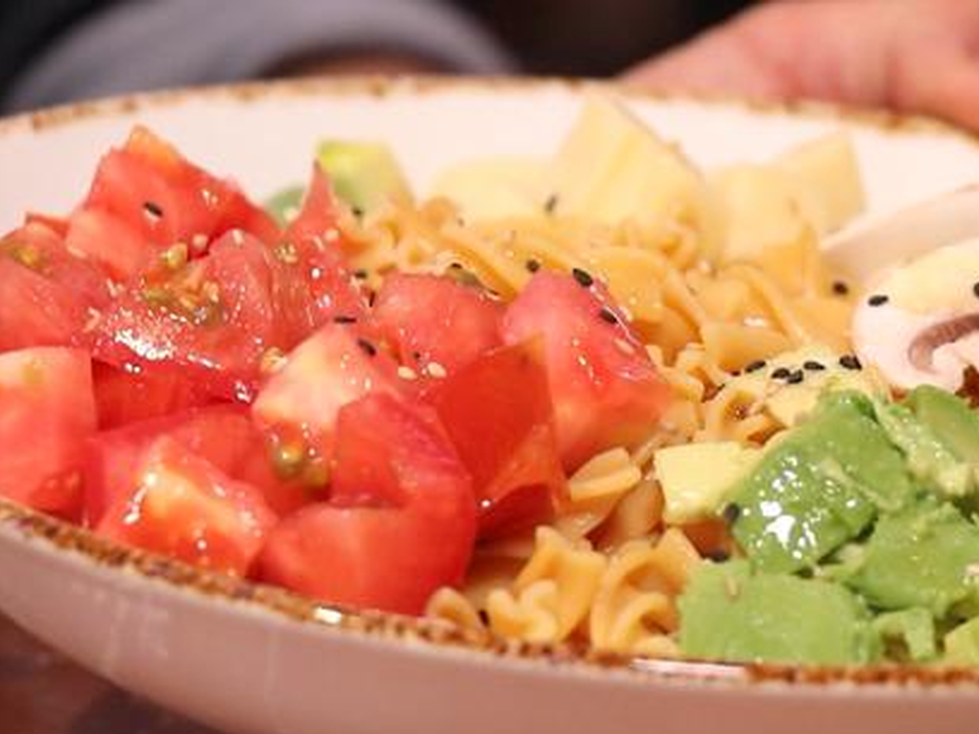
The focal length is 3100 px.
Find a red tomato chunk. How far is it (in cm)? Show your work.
Pixel: (365, 557)
Edge pixels: (265, 552), (466, 560)
Size in pixels = √((466 - 265)² + (560 - 552)²) = 201 px
Real size ≈ 2.7 cm
Depth = focal length × real size / size in pixels = 3100 × 2.7 / 201 = 41.6 cm
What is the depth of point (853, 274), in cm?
54.6
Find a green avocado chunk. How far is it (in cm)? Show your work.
Pixel: (771, 617)
Edge pixels: (680, 605), (872, 632)
Size in pixels = √((872 - 680)² + (632 - 605)²) = 194 px
Real size ≈ 2.5 cm
Depth = focal length × real size / size in pixels = 3100 × 2.5 / 194 = 39.9 cm
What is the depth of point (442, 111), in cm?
58.7
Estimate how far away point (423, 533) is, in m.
0.413
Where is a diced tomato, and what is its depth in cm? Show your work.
Pixel: (195, 440)
Edge pixels: (85, 459), (320, 495)
Size in pixels = √((320 - 85)² + (495 - 459)²) = 238 px
Real size ≈ 3.3 cm
Depth = focal length × real size / size in pixels = 3100 × 3.3 / 238 = 43.0 cm
